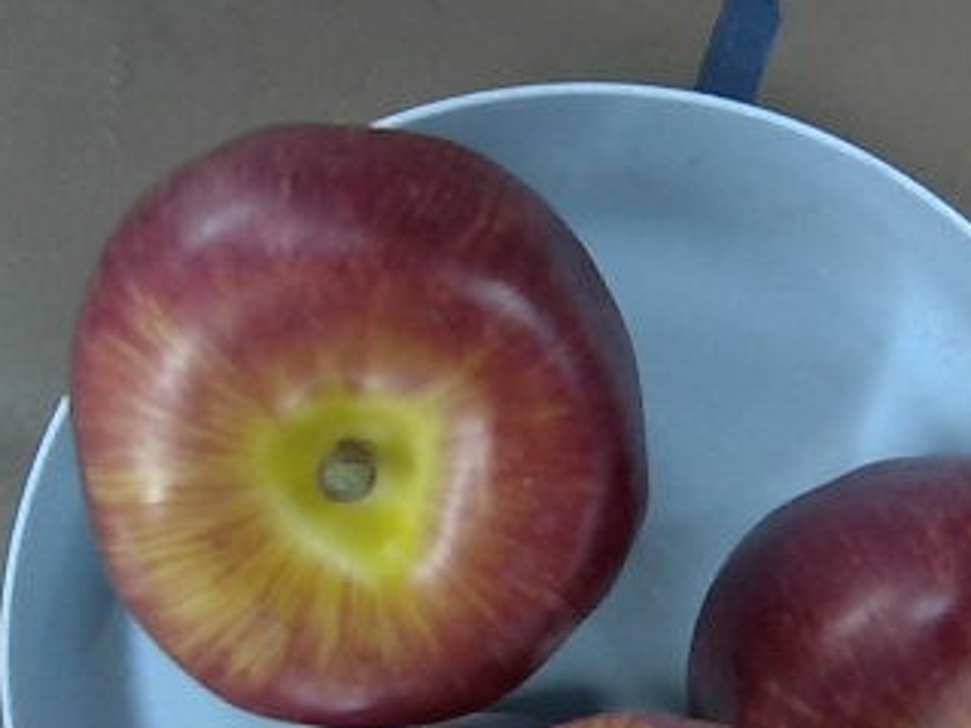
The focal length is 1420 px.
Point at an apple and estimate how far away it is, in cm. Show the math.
Location: (360, 421)
Edges: (357, 129), (357, 726)
Size in the image = 726 - 129 = 597 px
True size ≈ 7.4 cm
Distance from the camera = focal length × true size / size in the image = 1420 × 7.4 / 597 = 17.6 cm
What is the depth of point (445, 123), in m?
0.211
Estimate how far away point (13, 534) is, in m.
0.216
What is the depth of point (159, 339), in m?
0.164
